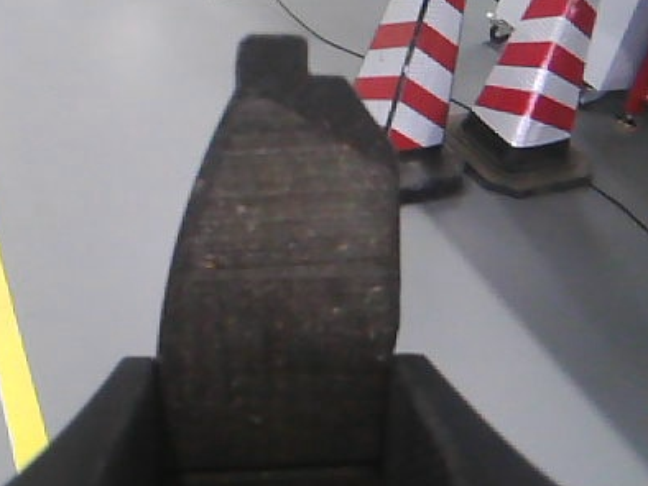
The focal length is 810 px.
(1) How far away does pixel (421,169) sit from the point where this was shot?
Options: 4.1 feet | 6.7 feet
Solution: 6.7 feet
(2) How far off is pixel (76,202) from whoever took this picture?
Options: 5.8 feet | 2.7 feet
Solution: 5.8 feet
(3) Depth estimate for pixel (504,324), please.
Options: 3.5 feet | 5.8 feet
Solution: 5.8 feet
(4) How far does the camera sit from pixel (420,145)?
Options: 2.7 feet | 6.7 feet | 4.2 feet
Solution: 6.7 feet
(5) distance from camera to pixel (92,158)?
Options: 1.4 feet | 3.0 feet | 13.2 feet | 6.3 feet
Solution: 6.3 feet
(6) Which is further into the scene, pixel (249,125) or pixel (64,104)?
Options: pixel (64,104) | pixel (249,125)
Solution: pixel (64,104)
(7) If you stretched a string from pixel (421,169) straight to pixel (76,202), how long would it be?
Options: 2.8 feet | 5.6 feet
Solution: 2.8 feet
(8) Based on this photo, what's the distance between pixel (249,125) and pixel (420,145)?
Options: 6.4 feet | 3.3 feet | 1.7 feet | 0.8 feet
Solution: 6.4 feet
